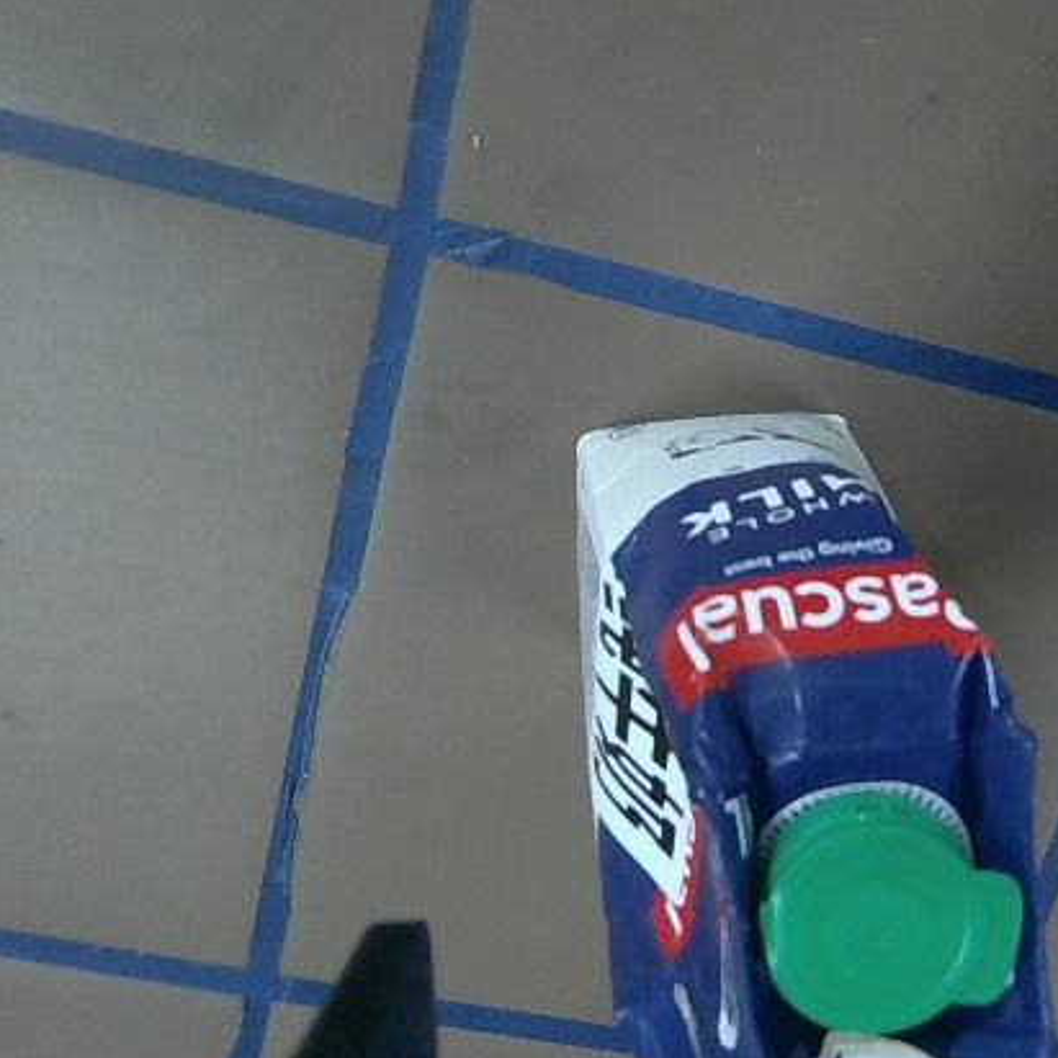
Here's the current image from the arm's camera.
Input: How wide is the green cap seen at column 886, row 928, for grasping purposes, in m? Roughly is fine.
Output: My estimate is 0.03 metres.
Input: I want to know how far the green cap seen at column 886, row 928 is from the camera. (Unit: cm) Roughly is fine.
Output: Its depth is about 16 centimetres.
